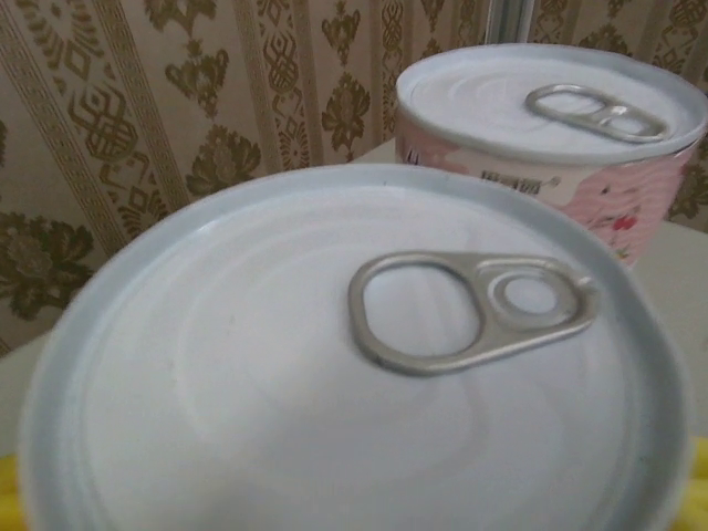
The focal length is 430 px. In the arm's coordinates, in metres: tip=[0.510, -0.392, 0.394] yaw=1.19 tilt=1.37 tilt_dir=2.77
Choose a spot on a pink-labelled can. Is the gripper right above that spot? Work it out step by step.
Pink-labelled can: at (593, 132)
Going straight down, the gripper lands at: (366, 423)
Gap right in the image: about 0.053 m
Gap up in the image: about 0.039 m
Image right, in the arm's axes = (cos(yaw), sin(yaw)) = (cos(1.19), sin(1.19)) = (0.372, 0.928)
Image up, in the arm's axes = (-sin(yaw), cos(yaw)) = (-0.928, 0.372)
Move = gap right * image right + gap up * image up = 0.053 * (0.372, 0.928) + 0.039 * (-0.928, 0.372) = (-0.016, 0.064) m
Target = tip + move = (0.510, -0.392) + (-0.016, 0.064) = (0.494, -0.328) m
Length of the move = sqrt((-0.016)^2 + 0.064^2) = 0.066 m
Lined up (within 0.02 m)? 0.066 >= 0.02, so no
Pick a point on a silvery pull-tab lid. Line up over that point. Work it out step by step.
Silvery pull-tab lid: at (617, 121)
Going straight down, the gripper lands at: (366, 423)
Gap right in the image: about 0.062 m
Gap up in the image: about 0.045 m
Image right, in the arm's axes = (cos(yaw), sin(yaw)) = (cos(1.19), sin(1.19)) = (0.372, 0.928)
Image up, in the arm's axes = (-sin(yaw), cos(yaw)) = (-0.928, 0.372)
Move = gap right * image right + gap up * image up = 0.062 * (0.372, 0.928) + 0.045 * (-0.928, 0.372) = (-0.019, 0.074) m
Target = tip + move = (0.510, -0.392) + (-0.019, 0.074) = (0.491, -0.318) m
Length of the move = sqrt((-0.019)^2 + 0.074^2) = 0.076 m
Lined up before the move (within 0.02 m)? 0.076 >= 0.02, so no
